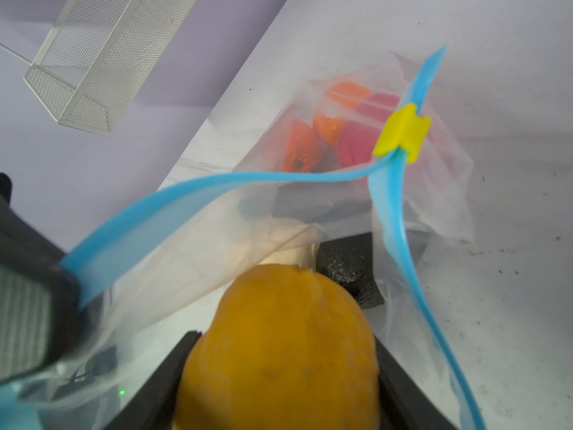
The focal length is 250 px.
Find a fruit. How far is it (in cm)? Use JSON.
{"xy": [280, 368], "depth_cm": 6.2}
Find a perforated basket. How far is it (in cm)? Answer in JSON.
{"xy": [105, 82], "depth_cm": 30.0}
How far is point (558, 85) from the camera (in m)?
0.17
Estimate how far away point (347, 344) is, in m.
0.07
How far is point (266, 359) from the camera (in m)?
0.06
